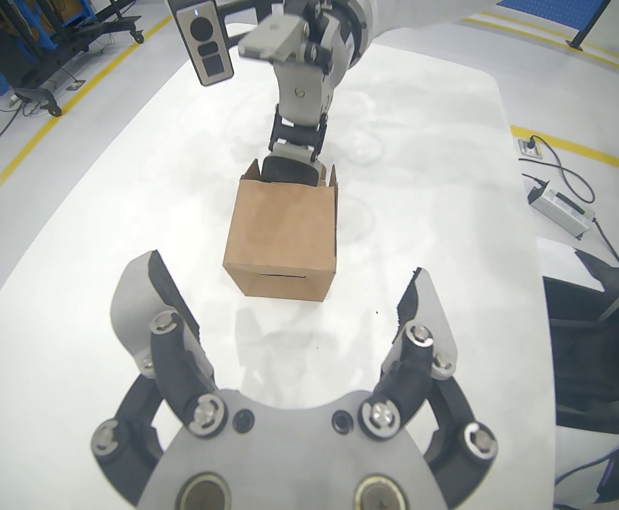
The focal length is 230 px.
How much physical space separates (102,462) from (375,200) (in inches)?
12.26

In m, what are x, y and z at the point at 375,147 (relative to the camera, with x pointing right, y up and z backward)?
(0.116, 0.164, -0.333)

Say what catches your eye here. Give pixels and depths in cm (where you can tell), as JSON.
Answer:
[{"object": "carton", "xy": [283, 232], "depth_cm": 17.2}, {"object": "dark chair", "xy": [581, 319]}]

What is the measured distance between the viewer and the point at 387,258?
10.19 inches

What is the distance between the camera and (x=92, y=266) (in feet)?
0.809

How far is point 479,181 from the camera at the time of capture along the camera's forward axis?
31.0 cm

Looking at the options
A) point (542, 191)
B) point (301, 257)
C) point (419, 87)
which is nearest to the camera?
point (301, 257)

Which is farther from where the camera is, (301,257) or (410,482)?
(301,257)

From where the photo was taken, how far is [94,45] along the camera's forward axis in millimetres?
1790

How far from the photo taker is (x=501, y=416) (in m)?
0.192

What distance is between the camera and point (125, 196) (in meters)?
0.287

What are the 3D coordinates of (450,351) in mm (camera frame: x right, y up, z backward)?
(55, -33, -80)

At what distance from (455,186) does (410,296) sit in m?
0.285

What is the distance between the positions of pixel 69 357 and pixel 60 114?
2055mm

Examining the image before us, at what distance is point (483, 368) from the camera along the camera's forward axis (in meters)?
0.210

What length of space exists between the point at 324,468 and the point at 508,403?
0.254 m

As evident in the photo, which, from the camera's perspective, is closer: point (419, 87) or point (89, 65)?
point (419, 87)

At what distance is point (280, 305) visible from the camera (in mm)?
234
